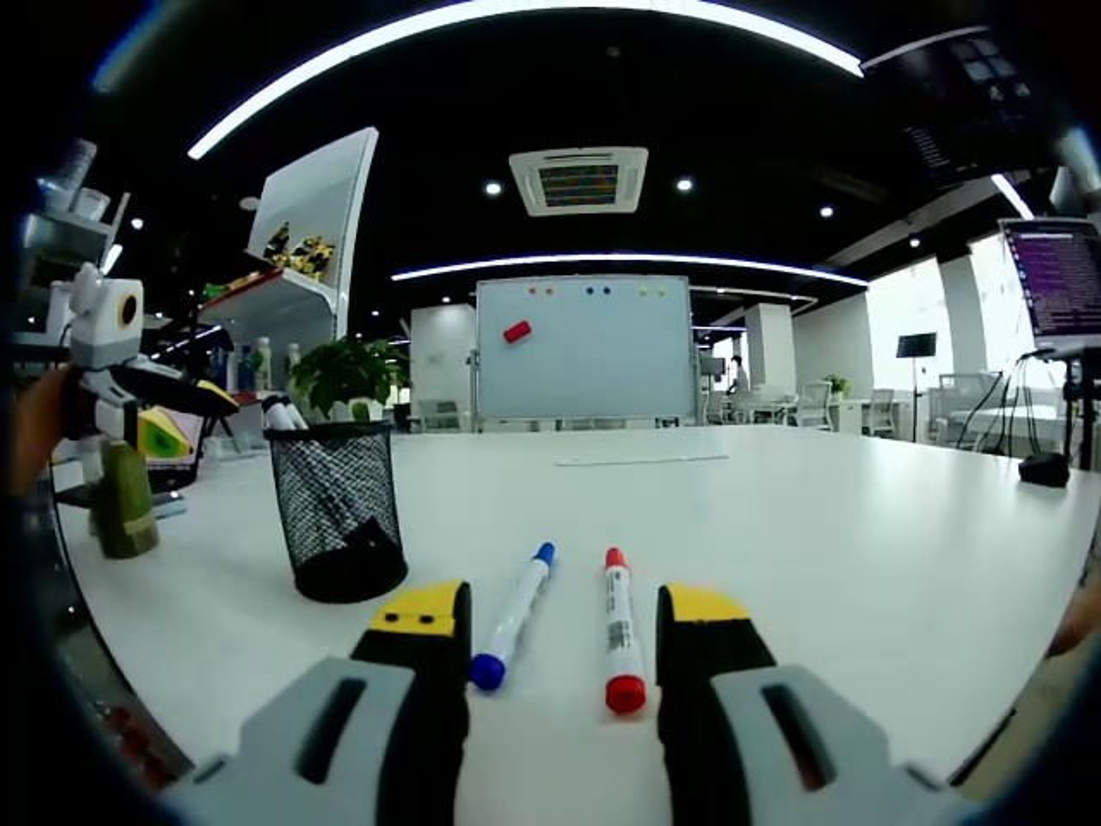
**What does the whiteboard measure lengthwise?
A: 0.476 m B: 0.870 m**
B

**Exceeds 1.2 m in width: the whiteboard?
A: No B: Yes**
A

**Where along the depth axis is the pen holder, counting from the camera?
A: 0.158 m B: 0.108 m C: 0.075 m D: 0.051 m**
A

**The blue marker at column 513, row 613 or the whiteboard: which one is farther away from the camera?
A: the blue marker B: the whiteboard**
B

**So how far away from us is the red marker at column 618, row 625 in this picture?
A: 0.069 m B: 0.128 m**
B

